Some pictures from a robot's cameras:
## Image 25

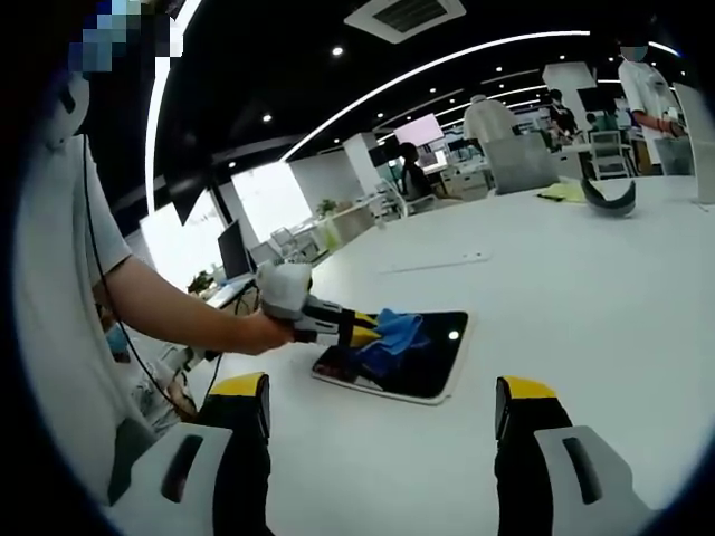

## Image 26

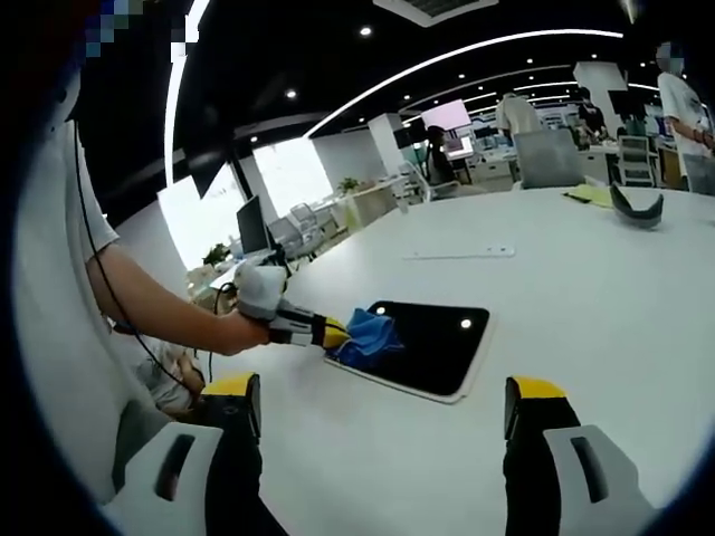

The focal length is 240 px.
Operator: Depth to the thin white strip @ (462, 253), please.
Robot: Around 518 millimeters
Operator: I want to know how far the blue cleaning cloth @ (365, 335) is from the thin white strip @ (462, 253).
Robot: Around 311 millimeters
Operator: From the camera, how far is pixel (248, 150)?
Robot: Around 4024 millimeters
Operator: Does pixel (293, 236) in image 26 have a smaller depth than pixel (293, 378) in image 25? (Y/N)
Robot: N
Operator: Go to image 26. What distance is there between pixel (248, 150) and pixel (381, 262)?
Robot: Around 5018 millimeters
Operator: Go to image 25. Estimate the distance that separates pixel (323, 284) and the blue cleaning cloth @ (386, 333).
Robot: Around 440 millimeters
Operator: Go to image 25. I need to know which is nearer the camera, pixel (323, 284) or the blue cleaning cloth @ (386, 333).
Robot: The blue cleaning cloth @ (386, 333)
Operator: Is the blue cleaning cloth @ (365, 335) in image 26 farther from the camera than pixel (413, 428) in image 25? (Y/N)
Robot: Y
